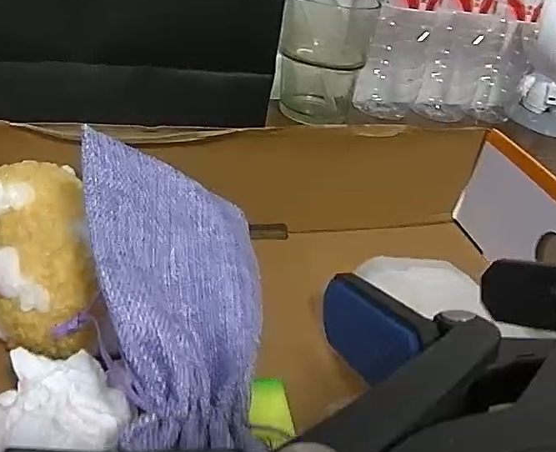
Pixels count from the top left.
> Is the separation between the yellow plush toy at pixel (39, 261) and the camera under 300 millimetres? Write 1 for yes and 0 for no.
1
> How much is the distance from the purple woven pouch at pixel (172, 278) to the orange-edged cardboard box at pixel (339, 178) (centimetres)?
They're about 16.5 centimetres apart.
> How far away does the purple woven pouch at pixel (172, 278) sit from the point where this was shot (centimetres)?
It's roughly 23.4 centimetres from the lens.
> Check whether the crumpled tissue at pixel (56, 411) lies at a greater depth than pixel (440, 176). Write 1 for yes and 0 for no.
0
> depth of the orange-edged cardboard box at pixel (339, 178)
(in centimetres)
Looks like 37.2 centimetres.
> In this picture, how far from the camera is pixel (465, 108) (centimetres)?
Depth: 61.5 centimetres.
